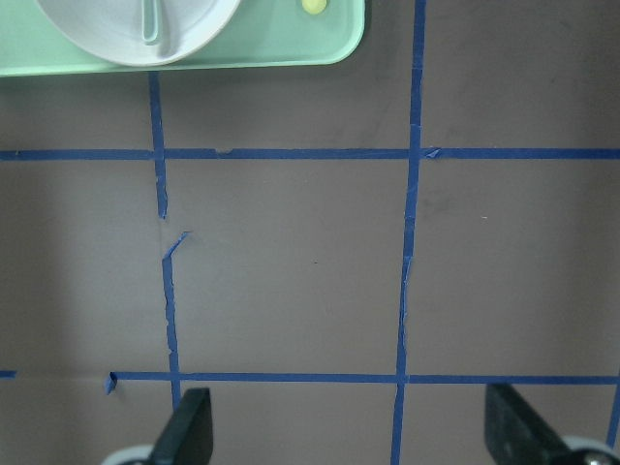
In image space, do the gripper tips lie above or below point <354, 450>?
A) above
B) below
A
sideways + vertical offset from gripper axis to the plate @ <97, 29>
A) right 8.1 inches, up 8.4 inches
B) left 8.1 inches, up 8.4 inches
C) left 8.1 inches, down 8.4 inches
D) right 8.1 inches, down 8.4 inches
B
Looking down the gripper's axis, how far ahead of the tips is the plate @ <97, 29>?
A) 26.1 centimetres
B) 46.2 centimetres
A
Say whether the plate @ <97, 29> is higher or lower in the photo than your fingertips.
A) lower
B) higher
B
